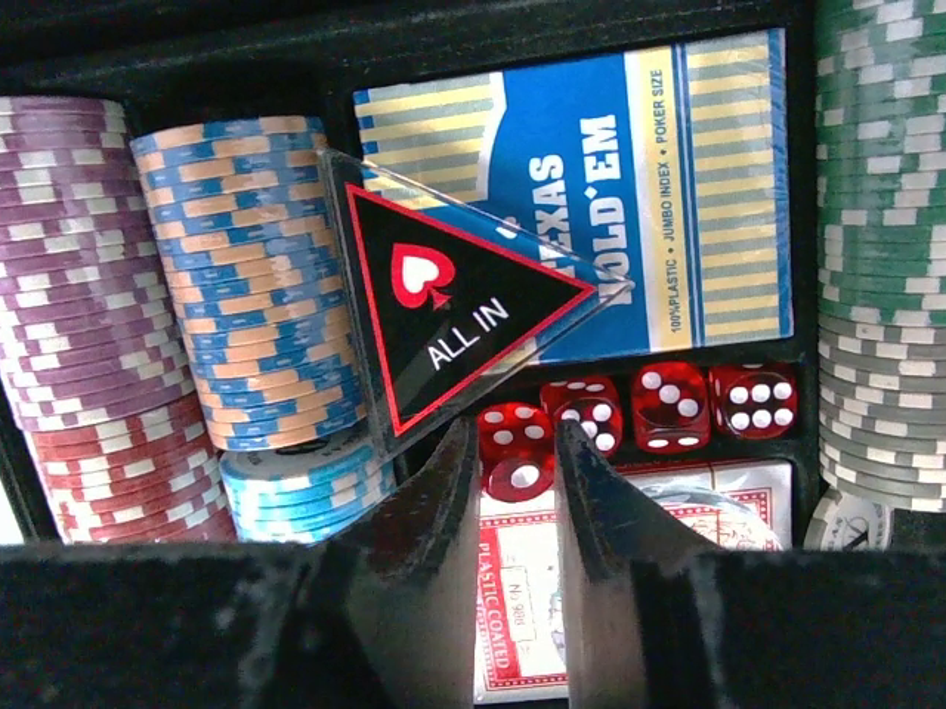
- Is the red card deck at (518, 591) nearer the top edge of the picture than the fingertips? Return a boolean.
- False.
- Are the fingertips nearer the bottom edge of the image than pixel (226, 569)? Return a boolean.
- False.
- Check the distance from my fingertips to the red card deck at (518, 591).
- About 4.8 centimeters straight-line.
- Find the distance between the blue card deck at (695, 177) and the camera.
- The blue card deck at (695, 177) sits about 13.6 centimeters away.
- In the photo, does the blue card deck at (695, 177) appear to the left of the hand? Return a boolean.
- false
